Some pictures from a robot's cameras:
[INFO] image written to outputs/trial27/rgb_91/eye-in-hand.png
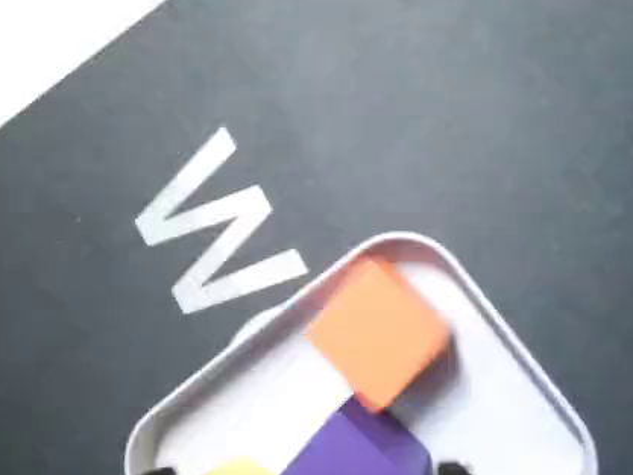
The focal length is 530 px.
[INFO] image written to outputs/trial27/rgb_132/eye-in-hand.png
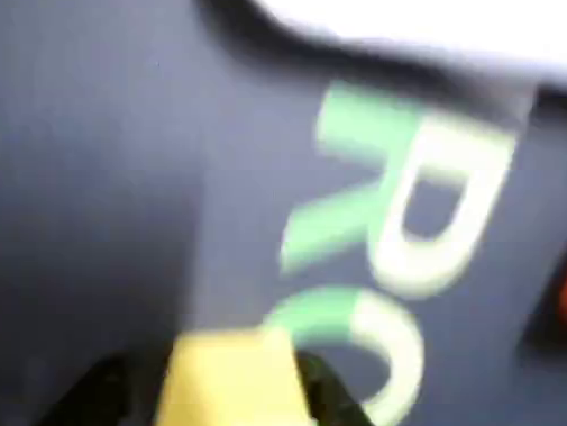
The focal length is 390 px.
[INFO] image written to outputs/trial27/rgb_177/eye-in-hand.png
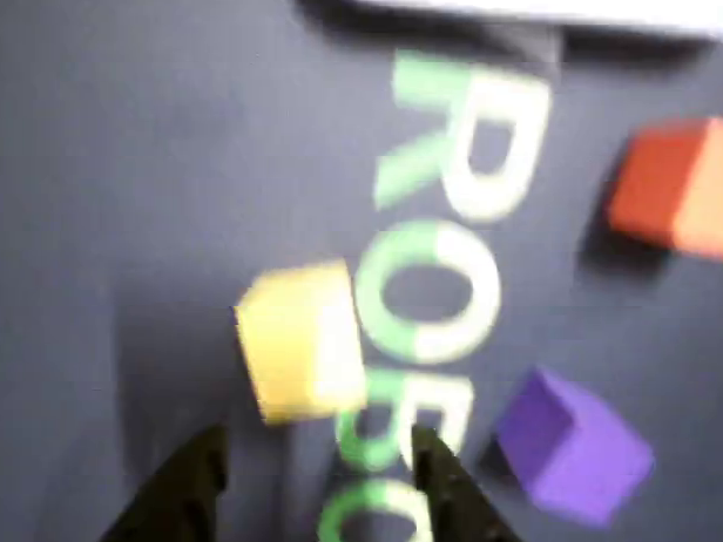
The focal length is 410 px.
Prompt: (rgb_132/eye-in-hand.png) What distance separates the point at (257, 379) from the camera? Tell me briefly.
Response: About 0.08 meters from the camera.

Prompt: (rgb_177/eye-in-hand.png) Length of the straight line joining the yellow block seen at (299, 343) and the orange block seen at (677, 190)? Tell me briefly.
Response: My estimate is 0.09 meters.

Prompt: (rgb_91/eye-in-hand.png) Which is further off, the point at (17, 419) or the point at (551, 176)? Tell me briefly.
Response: That's the point at (17, 419).

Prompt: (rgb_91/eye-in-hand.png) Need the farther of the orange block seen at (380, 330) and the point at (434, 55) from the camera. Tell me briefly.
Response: the point at (434, 55)

